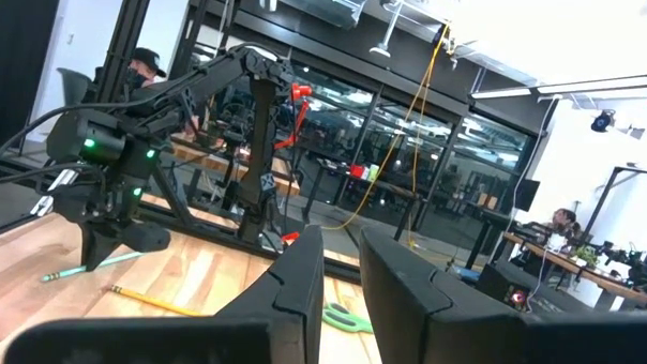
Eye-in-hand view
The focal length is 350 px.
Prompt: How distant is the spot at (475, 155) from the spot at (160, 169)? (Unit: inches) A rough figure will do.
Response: roughly 181 in

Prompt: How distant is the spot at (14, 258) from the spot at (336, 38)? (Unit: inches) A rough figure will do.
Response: roughly 170 in

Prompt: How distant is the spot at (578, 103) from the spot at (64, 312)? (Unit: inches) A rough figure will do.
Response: roughly 220 in

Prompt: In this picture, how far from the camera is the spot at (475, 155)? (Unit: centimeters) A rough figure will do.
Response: roughly 467 cm

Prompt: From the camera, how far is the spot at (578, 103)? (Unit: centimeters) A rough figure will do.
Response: roughly 451 cm

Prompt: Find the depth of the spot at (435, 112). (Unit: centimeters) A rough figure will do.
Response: roughly 457 cm

